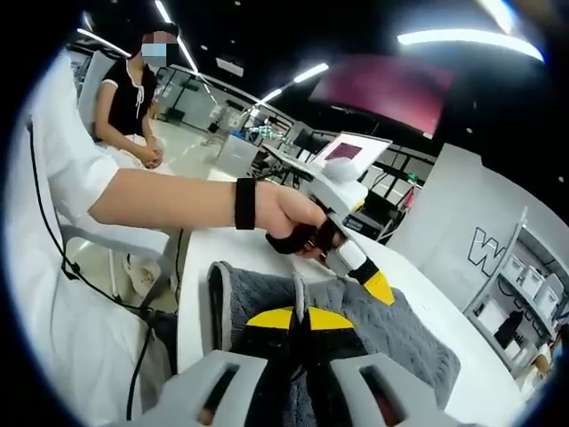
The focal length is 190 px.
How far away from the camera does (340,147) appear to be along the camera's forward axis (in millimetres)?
745

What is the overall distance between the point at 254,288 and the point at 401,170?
4.195 meters

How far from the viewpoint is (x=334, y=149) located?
76.2 cm

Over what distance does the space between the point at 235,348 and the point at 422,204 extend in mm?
2964

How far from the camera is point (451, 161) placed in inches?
79.43

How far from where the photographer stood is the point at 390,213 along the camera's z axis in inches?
99.45

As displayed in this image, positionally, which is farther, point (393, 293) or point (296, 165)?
point (296, 165)

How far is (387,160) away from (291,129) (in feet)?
9.603

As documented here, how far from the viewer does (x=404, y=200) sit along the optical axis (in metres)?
2.450

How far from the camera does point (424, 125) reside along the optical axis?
16.57 inches

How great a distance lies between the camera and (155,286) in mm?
301

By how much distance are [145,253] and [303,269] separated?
0.276 meters

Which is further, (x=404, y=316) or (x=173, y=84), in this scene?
(x=173, y=84)

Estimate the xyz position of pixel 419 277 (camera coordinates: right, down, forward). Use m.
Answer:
(0.610, 0.277, 0.749)

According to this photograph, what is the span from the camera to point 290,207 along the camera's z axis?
8.50 inches

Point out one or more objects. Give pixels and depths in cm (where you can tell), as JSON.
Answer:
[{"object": "laptop", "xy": [351, 146], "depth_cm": 69.3}, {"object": "seated person", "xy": [128, 98]}, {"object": "towel", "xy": [391, 325], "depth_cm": 20.8}]

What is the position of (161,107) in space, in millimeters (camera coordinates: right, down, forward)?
(-4211, -3610, 3955)

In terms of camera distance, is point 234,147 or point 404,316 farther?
point 234,147
